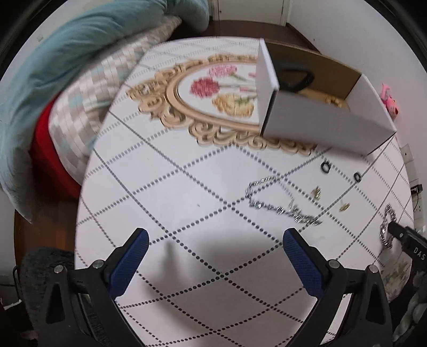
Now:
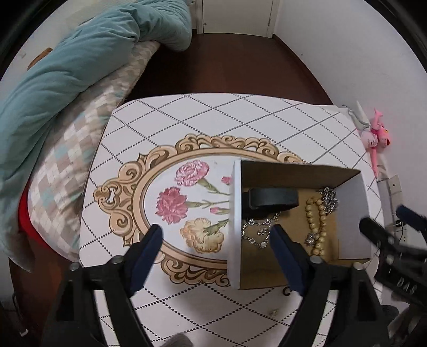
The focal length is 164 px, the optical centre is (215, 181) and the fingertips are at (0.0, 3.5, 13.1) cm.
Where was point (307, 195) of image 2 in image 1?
[324, 97]
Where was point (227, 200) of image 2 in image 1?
[254, 84]
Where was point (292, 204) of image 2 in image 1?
[313, 75]
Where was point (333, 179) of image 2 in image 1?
[343, 86]
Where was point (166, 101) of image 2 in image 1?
[198, 39]
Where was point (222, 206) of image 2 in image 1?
[250, 87]
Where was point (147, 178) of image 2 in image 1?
[182, 75]
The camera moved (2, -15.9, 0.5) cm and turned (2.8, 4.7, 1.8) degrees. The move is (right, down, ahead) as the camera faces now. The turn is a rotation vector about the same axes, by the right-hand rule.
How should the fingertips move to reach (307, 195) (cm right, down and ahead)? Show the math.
Same point in image 1: (324, 97)
Lens distortion: too large to triangulate
Depth ≈ 21.5 cm
Right of the camera ≈ 13.6 cm
Down from the camera ≈ 2.1 cm
From the fingertips = (right, down, depth) - fingertips = (13.6, 2.1, 21.5) - (0.0, 3.5, 13.1) = (13.6, -1.4, 8.4) cm
Between the fingers? no
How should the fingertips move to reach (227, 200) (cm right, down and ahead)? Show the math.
Same point in image 1: (254, 84)
Lens distortion: too large to triangulate
Depth ≈ 21.5 cm
Right of the camera = (x - centre x) * depth / focal length = (227 - 215) * 21.5 / 164 = 1.6 cm
Down from the camera = (y - centre y) * depth / focal length = (200 - 181) * 21.5 / 164 = 2.5 cm
From the fingertips = (right, down, depth) - fingertips = (1.6, 2.5, 21.5) - (0.0, 3.5, 13.1) = (1.6, -1.0, 8.4) cm
Between the fingers? no
